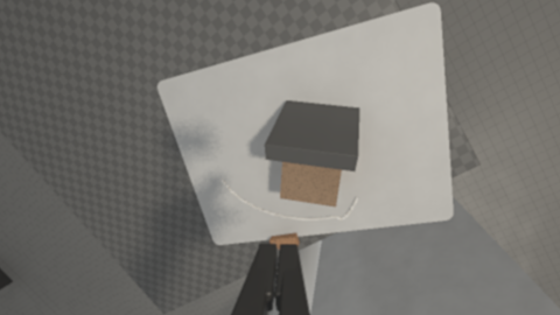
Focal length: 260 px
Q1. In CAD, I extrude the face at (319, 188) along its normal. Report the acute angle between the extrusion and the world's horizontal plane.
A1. 90°

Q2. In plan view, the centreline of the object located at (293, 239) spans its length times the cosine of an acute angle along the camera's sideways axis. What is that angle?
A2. 16°

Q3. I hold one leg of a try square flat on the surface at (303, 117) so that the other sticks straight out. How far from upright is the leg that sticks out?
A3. 67°

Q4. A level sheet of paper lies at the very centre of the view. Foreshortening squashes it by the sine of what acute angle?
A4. 69°

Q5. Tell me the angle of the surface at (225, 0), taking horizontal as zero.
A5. 0°

